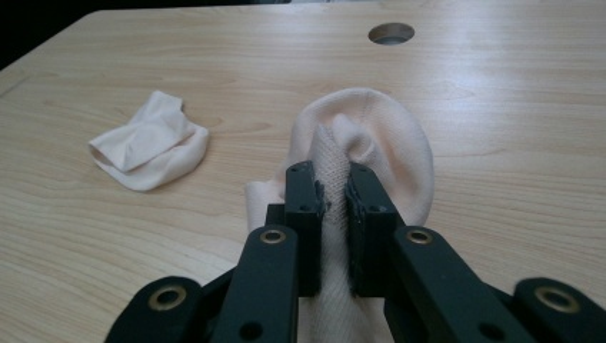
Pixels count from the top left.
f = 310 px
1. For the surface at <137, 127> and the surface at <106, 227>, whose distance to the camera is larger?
surface at <137, 127>
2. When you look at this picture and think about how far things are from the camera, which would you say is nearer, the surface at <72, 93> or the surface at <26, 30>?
surface at <72, 93>
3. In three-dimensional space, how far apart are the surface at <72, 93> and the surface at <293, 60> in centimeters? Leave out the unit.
27.9
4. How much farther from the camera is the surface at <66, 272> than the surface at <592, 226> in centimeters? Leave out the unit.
4.0
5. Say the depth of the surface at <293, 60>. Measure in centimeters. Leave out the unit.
34.0
